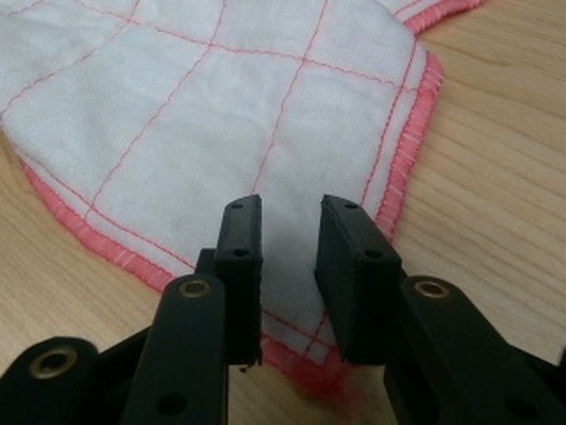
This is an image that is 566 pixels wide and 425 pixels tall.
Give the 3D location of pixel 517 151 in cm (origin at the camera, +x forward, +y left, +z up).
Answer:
(13.0, -7.6, 2.0)

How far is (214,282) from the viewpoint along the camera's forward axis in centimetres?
6.9

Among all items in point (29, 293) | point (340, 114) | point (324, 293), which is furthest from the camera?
point (340, 114)

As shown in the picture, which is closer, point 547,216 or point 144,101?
point 547,216

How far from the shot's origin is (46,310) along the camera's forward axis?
0.359 feet

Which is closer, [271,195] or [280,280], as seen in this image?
[280,280]

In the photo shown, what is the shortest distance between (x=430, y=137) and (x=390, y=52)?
40mm

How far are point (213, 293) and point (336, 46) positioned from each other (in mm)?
121

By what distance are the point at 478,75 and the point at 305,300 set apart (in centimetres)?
11.1

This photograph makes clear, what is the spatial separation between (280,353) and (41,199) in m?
0.10

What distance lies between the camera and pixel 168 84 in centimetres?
14.9

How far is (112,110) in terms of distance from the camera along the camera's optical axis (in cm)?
14.3

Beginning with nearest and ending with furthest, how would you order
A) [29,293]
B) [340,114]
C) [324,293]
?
[324,293], [29,293], [340,114]

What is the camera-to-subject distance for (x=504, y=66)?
14.8 centimetres

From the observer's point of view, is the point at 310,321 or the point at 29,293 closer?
the point at 310,321

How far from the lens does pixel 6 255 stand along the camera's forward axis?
0.388 feet

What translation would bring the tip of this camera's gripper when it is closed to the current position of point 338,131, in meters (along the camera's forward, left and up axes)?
(0.022, -0.019, 0.034)

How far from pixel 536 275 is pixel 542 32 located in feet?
0.34

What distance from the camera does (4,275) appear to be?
11.5cm

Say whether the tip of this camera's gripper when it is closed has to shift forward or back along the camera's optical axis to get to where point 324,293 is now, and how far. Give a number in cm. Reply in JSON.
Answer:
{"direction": "back", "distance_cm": 2.3}

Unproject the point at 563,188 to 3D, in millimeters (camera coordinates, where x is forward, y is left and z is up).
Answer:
(123, -85, 7)

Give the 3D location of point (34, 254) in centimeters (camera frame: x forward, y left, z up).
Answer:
(11.8, 8.1, -1.4)

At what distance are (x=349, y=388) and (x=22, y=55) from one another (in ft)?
0.58

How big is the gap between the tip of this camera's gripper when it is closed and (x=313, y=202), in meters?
0.01

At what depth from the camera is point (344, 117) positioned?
0.14 m

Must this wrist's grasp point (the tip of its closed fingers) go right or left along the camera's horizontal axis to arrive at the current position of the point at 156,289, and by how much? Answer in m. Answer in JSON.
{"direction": "left", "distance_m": 0.037}

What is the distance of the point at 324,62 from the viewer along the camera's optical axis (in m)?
0.15
